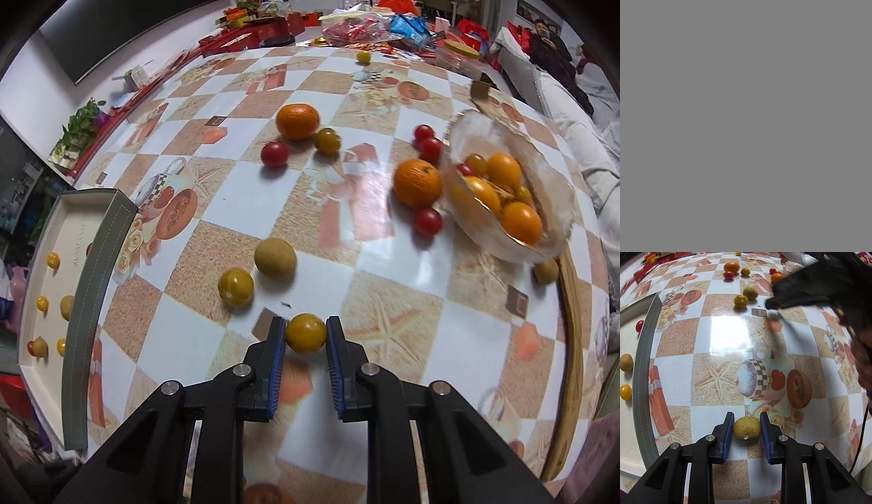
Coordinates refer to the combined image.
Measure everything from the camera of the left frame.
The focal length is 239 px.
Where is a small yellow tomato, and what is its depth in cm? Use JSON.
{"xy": [306, 332], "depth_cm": 11.1}
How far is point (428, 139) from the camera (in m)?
0.16
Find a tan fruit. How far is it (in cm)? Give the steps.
Position in the image: (274, 257)
Edges: (254, 252), (297, 263)
Span in the image = sqrt((297 - 254)^2 + (263 - 252)^2) = 44 px
True span ≈ 2.7 cm
Depth = focal length * true span / span in the image = 239 * 2.7 / 44 = 14.7 cm
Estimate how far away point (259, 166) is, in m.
0.19
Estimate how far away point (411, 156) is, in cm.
17.6
